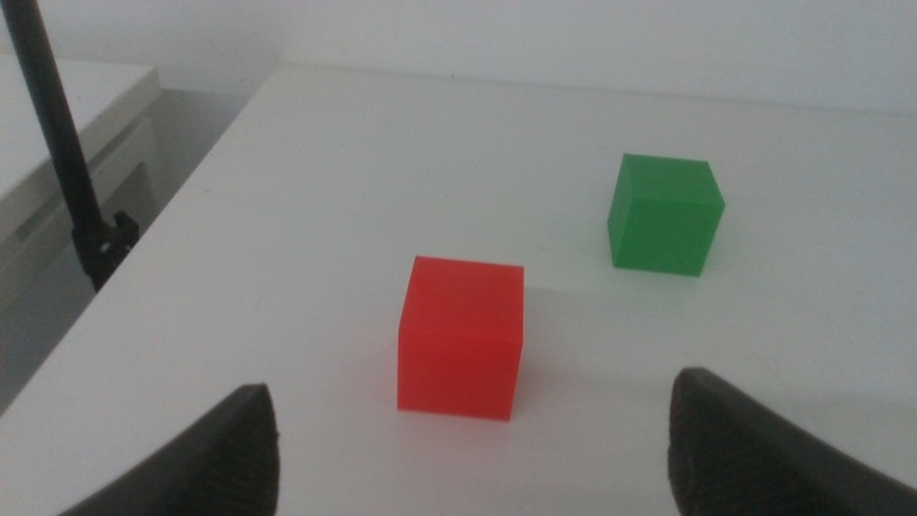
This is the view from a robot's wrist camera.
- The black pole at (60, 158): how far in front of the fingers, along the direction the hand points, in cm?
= 30.1
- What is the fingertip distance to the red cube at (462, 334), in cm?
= 13.9
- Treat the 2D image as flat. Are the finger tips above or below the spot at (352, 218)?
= Below.
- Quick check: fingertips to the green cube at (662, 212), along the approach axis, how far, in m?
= 0.234
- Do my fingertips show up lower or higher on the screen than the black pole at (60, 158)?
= Lower.
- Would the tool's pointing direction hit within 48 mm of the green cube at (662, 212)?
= Nope.
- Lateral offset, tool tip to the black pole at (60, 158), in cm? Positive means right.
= -24.9
